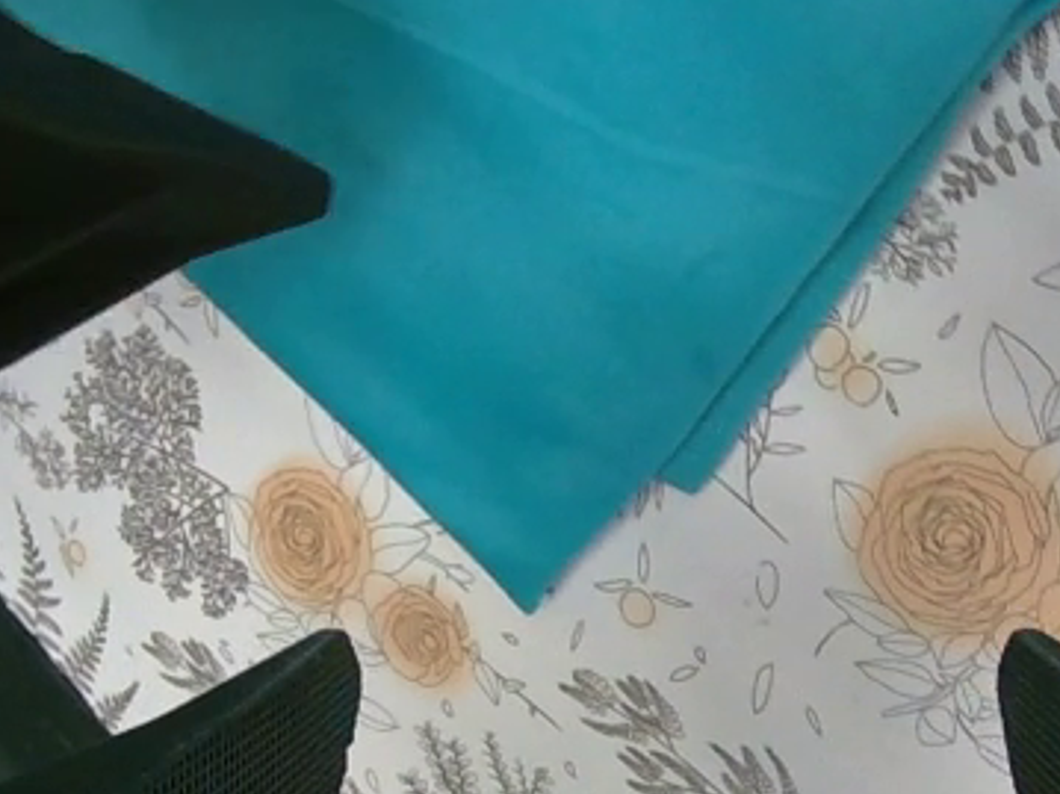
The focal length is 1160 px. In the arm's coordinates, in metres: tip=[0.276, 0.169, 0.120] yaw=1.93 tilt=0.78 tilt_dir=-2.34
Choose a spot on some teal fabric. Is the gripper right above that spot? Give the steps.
Teal fabric: at (621, 57)
Spot straight below the gripper: (879, 511)
Error right in the picture ≈ -0.053 m
Error up in the picture ≈ 0.093 m
Picture right, in the arm's axes = (cos(yaw), sin(yaw)) = (cos(1.93), sin(1.93)) = (-0.352, 0.936)
Picture up, in the arm's axes = (-sin(yaw), cos(yaw)) = (-0.936, -0.352)
Move = error right * picture right + error up * picture up = -0.053 * (-0.352, 0.936) + 0.093 * (-0.936, -0.352) = (-0.068, -0.082) m
New position = tip + move = (0.276, 0.169) + (-0.068, -0.082) = (0.208, 0.087) m
Distance to move = sqrt((-0.068)^2 + (-0.082)^2) = 0.107 m
Lined up (within 0.02 m)? 0.107 >= 0.02, so no
